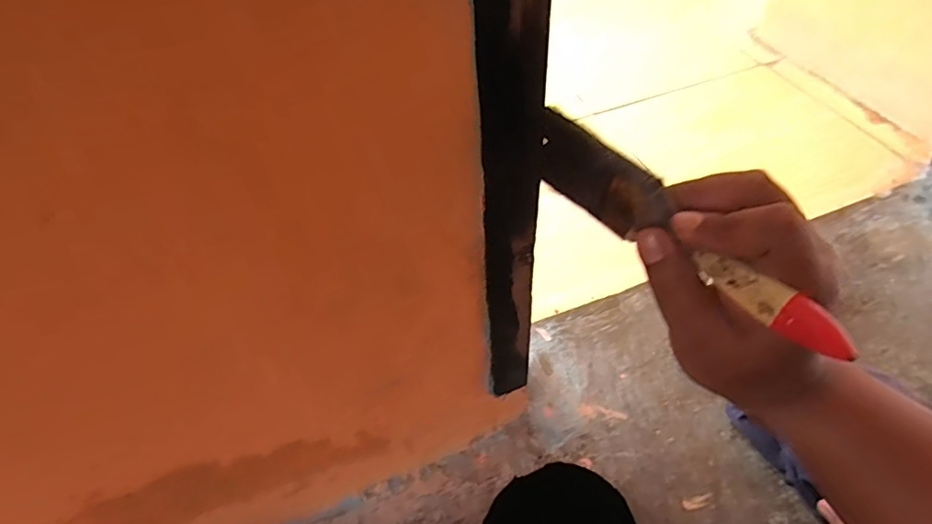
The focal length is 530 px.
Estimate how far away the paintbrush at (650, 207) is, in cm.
25.6
